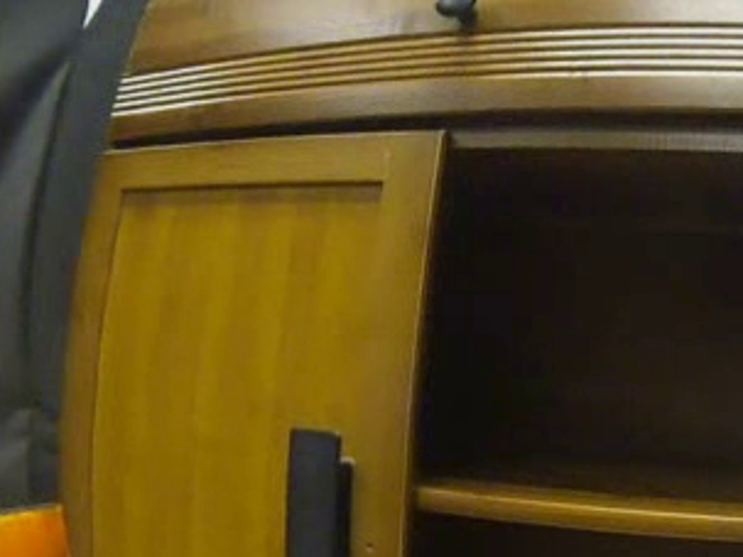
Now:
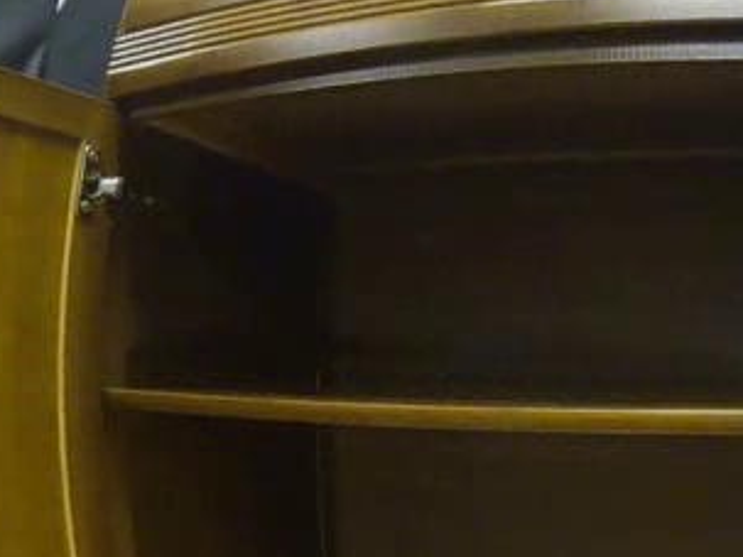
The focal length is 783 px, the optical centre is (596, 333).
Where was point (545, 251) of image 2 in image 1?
[547, 316]
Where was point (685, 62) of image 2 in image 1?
[687, 148]
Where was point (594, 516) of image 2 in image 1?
out of view
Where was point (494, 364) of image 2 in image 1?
[487, 426]
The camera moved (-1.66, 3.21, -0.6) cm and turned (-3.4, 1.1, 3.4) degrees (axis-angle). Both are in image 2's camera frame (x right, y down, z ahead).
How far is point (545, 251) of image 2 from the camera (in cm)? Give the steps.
Same point in image 1: (547, 316)
Lens distortion: too large to triangulate
Estimated depth ≈ 81.0 cm
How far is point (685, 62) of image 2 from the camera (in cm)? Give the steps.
Same point in image 1: (687, 148)
Lens distortion: too large to triangulate
Estimated depth ≈ 43.4 cm
